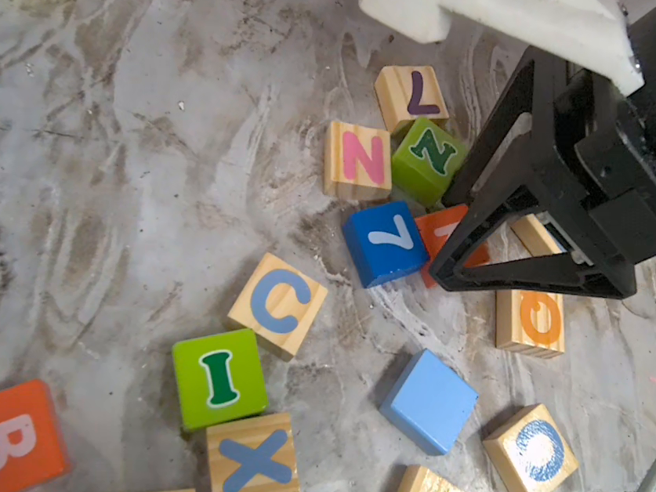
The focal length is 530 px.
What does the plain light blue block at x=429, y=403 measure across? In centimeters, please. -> 3.3 centimeters.
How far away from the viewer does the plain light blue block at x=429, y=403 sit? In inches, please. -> 8.5 inches.
